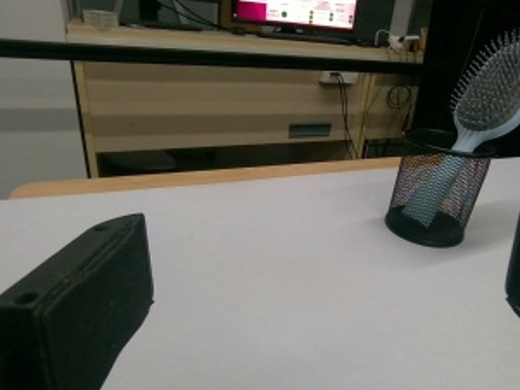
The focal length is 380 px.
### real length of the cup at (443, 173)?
My estimate is 12.1 cm.

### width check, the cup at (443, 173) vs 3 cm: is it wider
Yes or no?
Yes.

